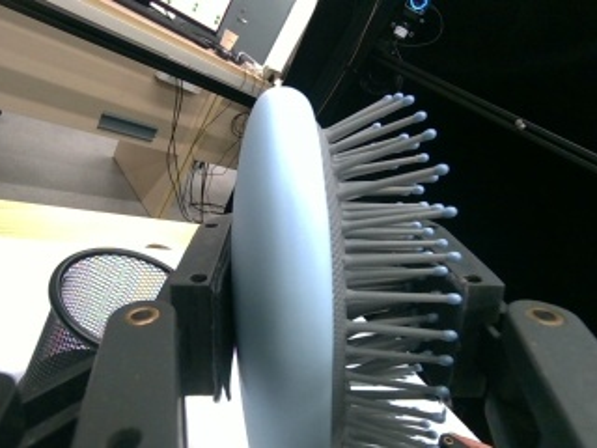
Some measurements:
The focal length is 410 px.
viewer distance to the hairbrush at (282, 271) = 73 mm
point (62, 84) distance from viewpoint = 1225 mm
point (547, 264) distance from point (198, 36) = 1478 mm
